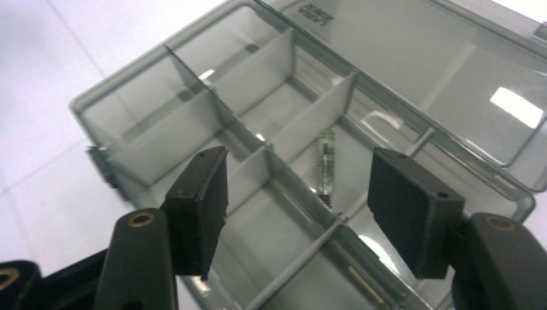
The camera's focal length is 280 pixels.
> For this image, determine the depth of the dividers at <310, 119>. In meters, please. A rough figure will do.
The depth of the dividers at <310, 119> is 0.15m.
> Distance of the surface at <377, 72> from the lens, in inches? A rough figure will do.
The distance between the lens and the surface at <377, 72> is 8in.
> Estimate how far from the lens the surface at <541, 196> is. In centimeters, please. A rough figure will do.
The camera is separated from the surface at <541, 196> by 15cm.
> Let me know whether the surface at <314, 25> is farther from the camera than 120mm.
Yes
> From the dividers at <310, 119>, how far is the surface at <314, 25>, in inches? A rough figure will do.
The direct distance between the dividers at <310, 119> and the surface at <314, 25> works out to 4in.
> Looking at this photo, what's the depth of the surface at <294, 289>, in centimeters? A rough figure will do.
Measured from the camera, the surface at <294, 289> is 14cm away.
